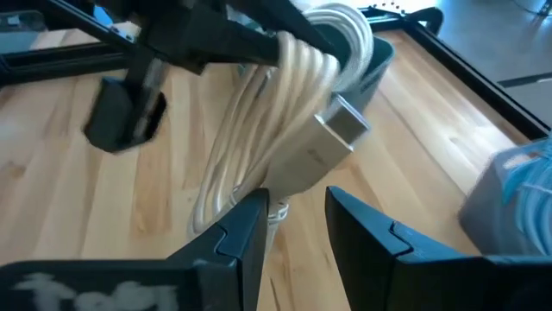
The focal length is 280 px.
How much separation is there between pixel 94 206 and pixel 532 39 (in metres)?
3.089

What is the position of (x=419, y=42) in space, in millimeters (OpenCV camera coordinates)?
(273, -212, 526)

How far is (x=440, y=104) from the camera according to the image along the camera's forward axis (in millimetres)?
409

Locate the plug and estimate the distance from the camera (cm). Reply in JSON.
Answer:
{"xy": [342, 125], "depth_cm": 9.1}

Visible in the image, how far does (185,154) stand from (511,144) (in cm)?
41.3

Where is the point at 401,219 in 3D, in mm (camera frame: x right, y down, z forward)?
(131, 67, 289)

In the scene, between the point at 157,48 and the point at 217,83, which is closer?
the point at 157,48

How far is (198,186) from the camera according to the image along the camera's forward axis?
12.69 inches

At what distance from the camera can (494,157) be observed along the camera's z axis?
23.6 centimetres

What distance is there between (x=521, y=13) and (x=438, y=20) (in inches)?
114.91

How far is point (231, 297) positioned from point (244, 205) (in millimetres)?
39

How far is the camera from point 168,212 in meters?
0.301

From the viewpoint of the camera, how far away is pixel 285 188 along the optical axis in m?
0.103

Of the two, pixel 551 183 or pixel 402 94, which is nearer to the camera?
pixel 551 183

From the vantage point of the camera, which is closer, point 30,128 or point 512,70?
point 30,128

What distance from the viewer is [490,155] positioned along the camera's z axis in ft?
1.122

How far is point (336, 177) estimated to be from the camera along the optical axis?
32.7 centimetres

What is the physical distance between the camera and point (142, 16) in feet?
0.430
